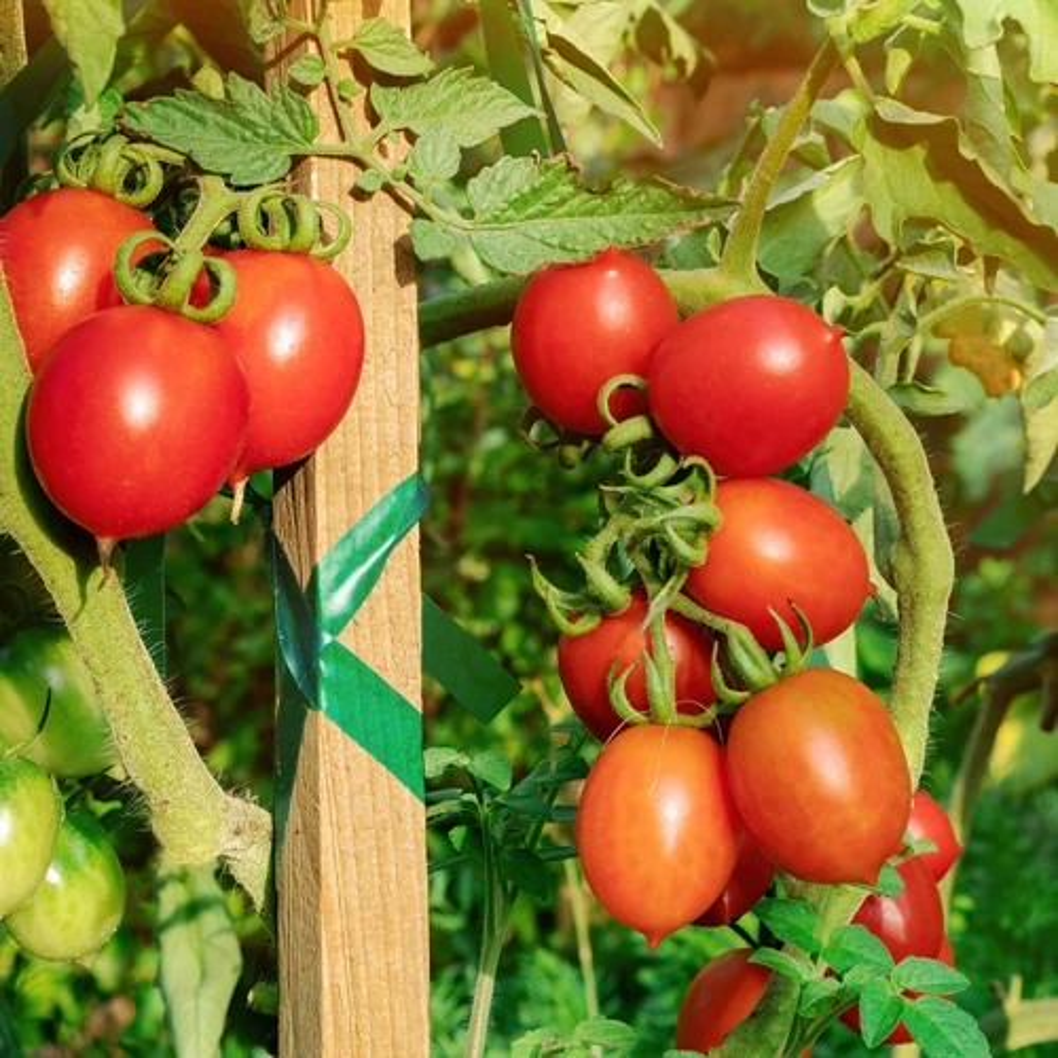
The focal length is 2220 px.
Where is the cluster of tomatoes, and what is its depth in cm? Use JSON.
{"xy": [754, 574], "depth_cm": 57.2}
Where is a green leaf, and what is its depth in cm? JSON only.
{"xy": [572, 214], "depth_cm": 58.5}
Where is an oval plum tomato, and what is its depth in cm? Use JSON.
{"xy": [136, 422], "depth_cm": 51.6}
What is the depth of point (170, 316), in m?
0.53
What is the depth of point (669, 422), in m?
0.57
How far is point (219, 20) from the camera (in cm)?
60.6
